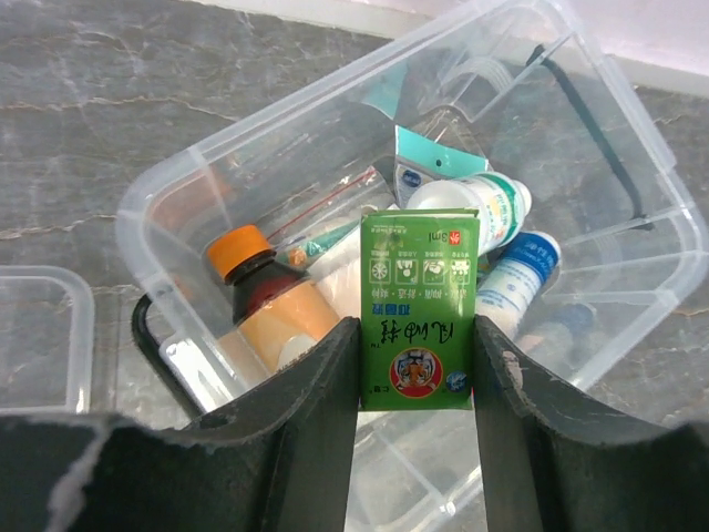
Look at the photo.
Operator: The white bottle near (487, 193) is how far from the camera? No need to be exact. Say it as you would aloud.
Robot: twenty-six centimetres
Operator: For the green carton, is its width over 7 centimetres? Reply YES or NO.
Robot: NO
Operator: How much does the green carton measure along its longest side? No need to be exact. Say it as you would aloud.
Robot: six centimetres
